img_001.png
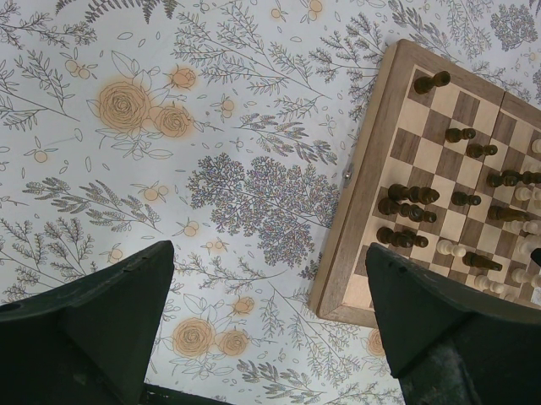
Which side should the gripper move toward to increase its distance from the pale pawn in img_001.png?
Left
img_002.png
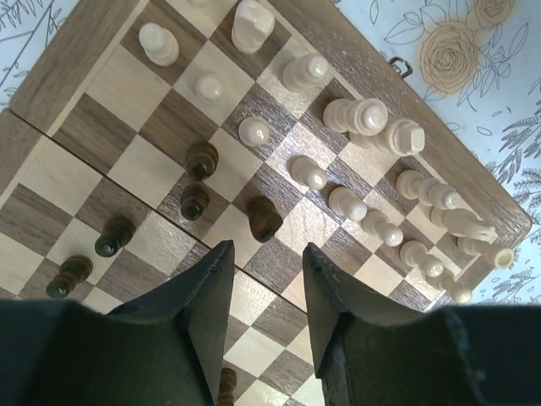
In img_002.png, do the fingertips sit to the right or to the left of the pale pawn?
Right
